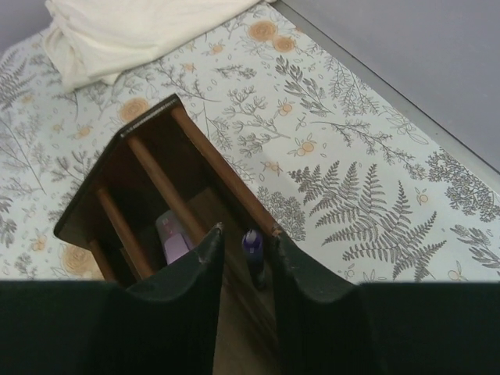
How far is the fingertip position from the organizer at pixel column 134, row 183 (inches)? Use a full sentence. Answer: The separation between the fingertips and the organizer at pixel column 134, row 183 measures 4.8 inches.
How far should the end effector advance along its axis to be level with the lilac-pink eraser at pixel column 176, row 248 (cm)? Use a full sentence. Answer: Only counting the approach direction, the lilac-pink eraser at pixel column 176, row 248 is forward of the fingertip plane by 2.1 centimetres.
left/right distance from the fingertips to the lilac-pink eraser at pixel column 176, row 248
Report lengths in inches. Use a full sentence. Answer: I need to move sideways to line up with the lilac-pink eraser at pixel column 176, row 248, and the move is 1.9 inches left.
